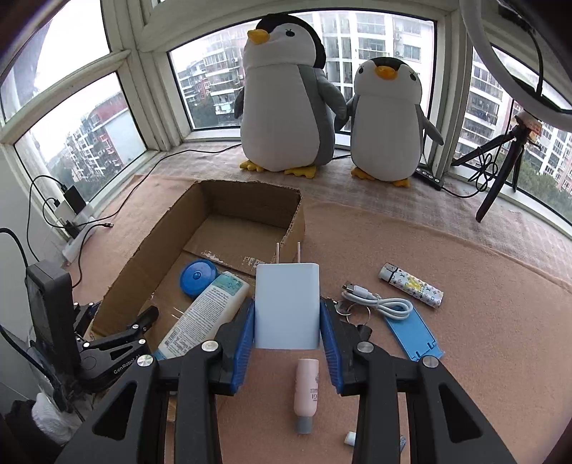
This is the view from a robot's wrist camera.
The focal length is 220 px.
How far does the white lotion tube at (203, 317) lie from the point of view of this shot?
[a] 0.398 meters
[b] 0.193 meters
[b] 0.193 meters

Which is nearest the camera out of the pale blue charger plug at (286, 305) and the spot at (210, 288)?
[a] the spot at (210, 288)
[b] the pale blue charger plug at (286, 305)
[b] the pale blue charger plug at (286, 305)

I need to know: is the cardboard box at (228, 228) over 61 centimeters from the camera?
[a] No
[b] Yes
[a] No

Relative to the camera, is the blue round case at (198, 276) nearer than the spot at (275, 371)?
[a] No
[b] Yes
[a] No

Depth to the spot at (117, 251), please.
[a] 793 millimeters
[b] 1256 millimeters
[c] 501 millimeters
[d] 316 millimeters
[d] 316 millimeters

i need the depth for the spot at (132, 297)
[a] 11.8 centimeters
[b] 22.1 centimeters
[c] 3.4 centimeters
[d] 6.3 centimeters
[b] 22.1 centimeters

